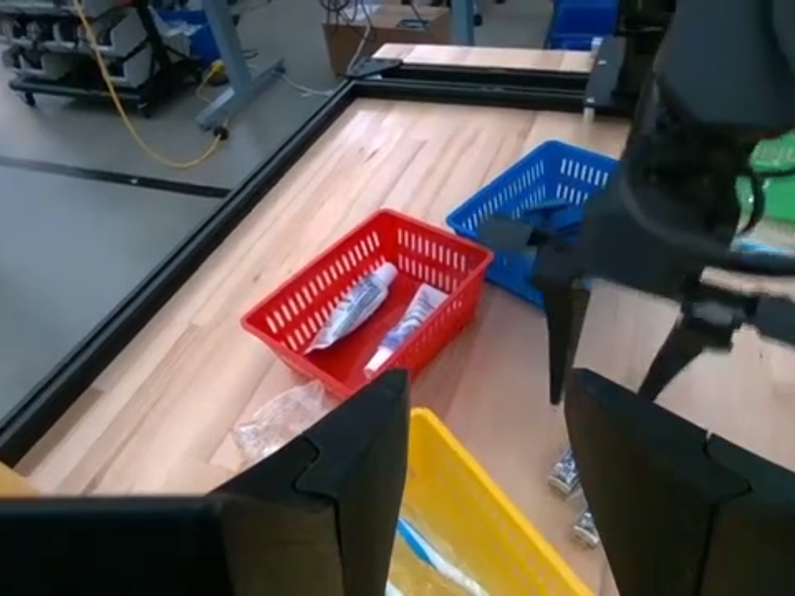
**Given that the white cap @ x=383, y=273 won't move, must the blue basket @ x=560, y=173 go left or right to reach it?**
left

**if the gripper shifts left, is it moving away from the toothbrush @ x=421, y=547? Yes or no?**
No

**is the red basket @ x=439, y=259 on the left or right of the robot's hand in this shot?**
left

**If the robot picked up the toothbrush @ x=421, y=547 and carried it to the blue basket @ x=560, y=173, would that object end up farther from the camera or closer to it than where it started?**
farther

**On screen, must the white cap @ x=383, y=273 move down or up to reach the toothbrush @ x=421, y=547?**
down

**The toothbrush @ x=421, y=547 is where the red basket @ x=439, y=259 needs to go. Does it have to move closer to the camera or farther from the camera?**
closer

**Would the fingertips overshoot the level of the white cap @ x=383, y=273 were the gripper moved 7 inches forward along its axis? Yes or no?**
No

